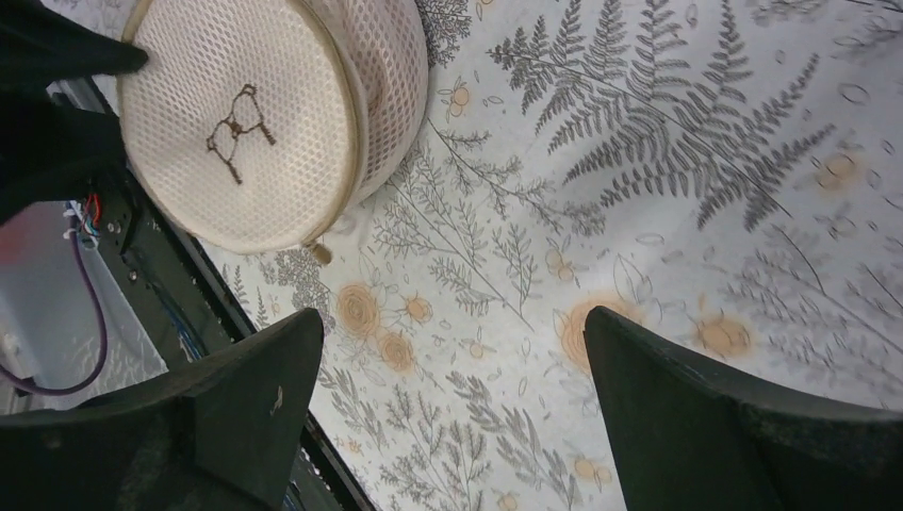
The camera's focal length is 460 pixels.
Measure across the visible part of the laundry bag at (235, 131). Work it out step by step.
Real size ~ 17.9 cm
Edge pixels: (122, 131), (416, 131)
Apparent size = 416 - 122 = 294 px
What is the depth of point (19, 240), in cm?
68.0
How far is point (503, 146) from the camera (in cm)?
25.2
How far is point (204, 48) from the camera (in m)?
0.25
